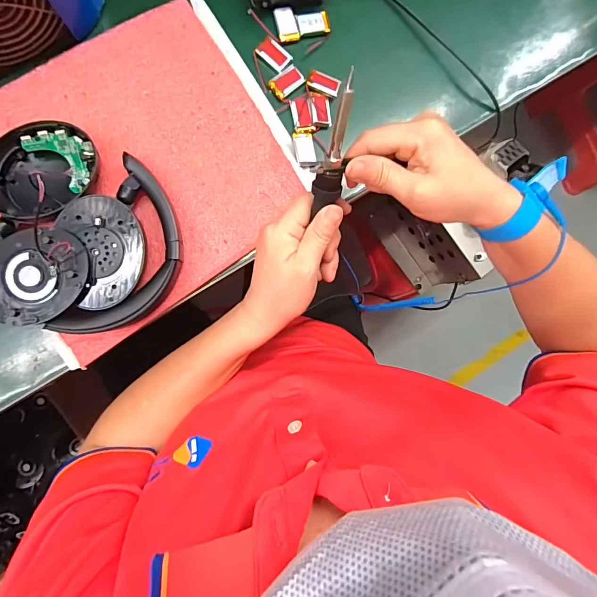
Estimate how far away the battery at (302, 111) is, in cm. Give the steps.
Edge pixels: (298, 96), (305, 130)
Real span ≈ 3.2 cm
Span in the image = √((305 − 298)² + (130 − 96)²) = 35 px
Focal length ≈ 380 px
Distance = focal length × real span / span in the image = 380 × 3.2 / 35 = 34.7 cm
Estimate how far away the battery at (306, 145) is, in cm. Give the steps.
Edge pixels: (301, 128), (307, 167)
Real span ≈ 3.8 cm
Span in the image = √((307 − 301)² + (167 − 128)²) = 39 px
Distance = focal length × real span / span in the image = 380 × 3.8 / 39 = 37.0 cm
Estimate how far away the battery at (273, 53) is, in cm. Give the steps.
Edge pixels: (260, 43), (286, 66)
Real span ≈ 3.4 cm
Span in the image = √((286 − 260)² + (66 − 43)²) = 35 px
Distance = focal length × real span / span in the image = 380 × 3.4 / 35 = 36.9 cm
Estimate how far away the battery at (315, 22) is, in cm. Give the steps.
Edge pixels: (297, 26), (329, 21)
Real span ≈ 3.1 cm
Span in the image = √((329 − 297)² + (26 − 21)²) = 32 px
Distance = focal length × real span / span in the image = 380 × 3.1 / 32 = 36.8 cm
